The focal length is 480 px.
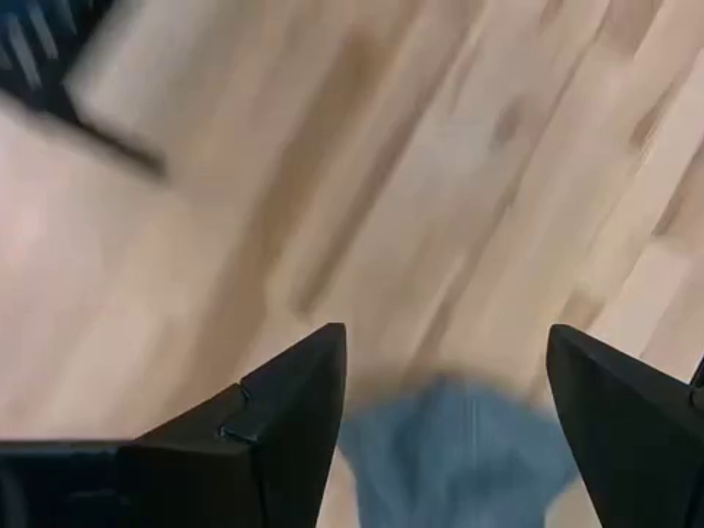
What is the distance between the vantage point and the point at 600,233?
1.260ft

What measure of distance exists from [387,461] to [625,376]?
0.932ft

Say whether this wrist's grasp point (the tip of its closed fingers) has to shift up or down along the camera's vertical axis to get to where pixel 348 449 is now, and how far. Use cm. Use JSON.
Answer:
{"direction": "down", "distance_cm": 11.7}

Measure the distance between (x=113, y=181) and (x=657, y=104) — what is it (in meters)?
0.45

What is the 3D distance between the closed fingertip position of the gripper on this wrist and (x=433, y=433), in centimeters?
25.1

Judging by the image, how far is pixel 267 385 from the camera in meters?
0.07

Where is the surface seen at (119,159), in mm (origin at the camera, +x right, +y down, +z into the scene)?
(-180, -82, 389)

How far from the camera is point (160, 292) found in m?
0.39

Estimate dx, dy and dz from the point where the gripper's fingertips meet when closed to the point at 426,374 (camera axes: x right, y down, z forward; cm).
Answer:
(4.0, 7.1, 28.0)

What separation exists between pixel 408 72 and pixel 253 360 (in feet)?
0.87

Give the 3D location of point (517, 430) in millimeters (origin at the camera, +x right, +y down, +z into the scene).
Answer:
(118, 119, 328)

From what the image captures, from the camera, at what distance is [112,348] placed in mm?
391

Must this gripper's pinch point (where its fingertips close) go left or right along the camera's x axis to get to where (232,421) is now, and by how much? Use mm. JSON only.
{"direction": "left", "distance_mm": 37}

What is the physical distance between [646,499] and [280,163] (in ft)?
1.17

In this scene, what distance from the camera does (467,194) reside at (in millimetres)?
386

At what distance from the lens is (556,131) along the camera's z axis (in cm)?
38.4

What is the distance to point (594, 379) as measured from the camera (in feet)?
0.25

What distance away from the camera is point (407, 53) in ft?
1.27

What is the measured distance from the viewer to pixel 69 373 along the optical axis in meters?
0.39

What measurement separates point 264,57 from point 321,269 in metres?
0.17

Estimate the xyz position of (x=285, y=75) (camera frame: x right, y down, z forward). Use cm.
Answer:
(-5.2, -15.1, 38.8)

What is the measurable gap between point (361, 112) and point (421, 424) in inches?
9.74
